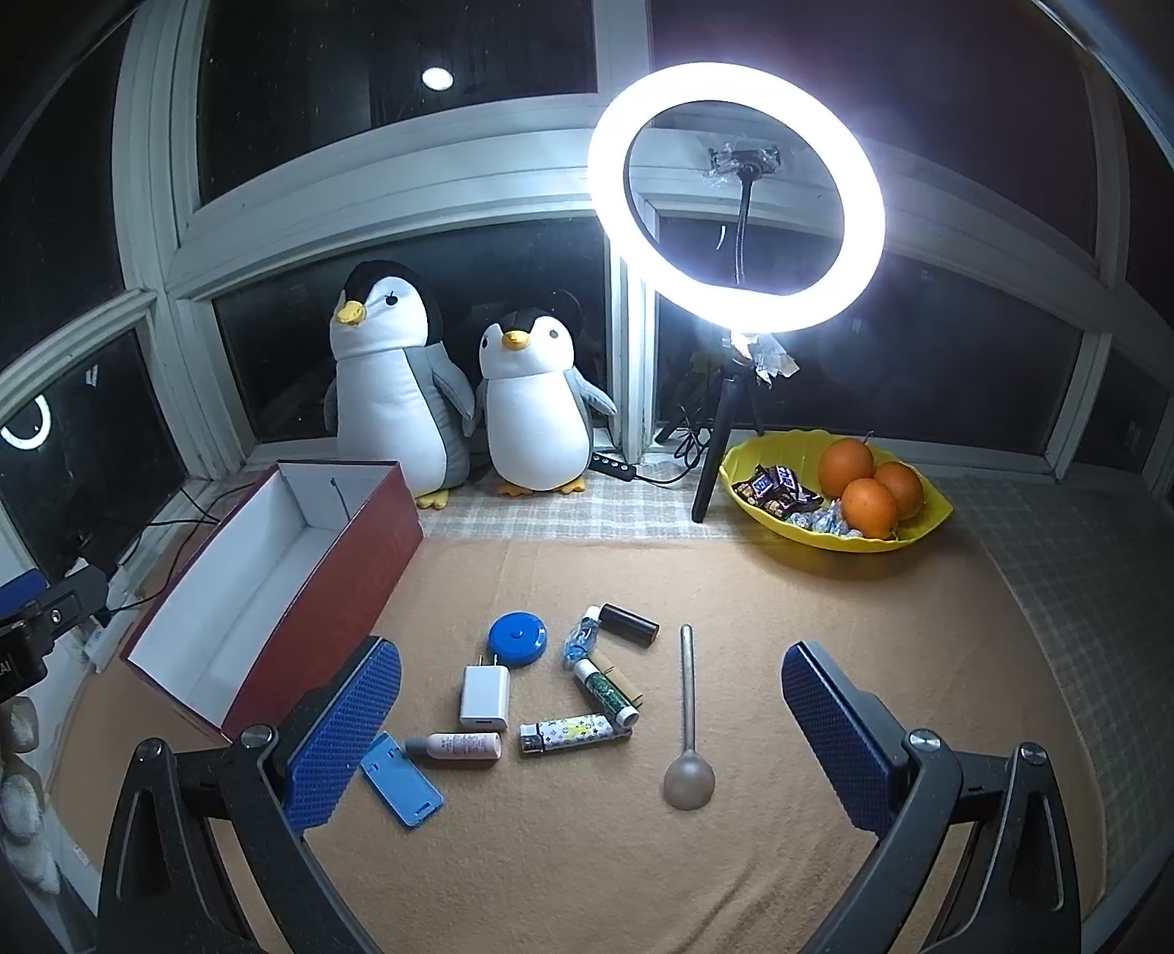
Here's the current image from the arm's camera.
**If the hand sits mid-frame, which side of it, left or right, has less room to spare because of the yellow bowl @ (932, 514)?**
right

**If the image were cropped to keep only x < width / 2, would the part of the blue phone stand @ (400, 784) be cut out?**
no

